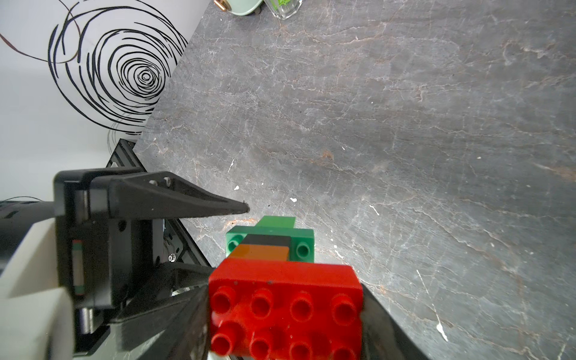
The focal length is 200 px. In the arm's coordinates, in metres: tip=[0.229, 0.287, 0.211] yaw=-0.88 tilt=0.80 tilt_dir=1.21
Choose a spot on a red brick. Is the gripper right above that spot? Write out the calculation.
Red brick: pixel (285, 308)
Spot straight below the gripper: (283, 294)
Offset right in the image ≈ 0.013 m
Offset up in the image ≈ 0.003 m
Image right, in the arm's axes = (cos(yaw), sin(yaw)) = (cos(-0.88), sin(-0.88)) = (0.637, -0.771)
Image up, in the arm's axes = (-sin(yaw), cos(yaw)) = (0.771, 0.637)
Move = offset right × image right + offset up × image up = 0.013 × (0.637, -0.771) + 0.003 × (0.771, 0.637) = (0.011, -0.008) m
Target = tip + move = (0.229, 0.287) + (0.011, -0.008) = (0.240, 0.279) m
Length of the move = √(0.011² + (-0.008)²) = 0.014 m
Lined up (within 0.02 m)? 0.014 < 0.02, so yes
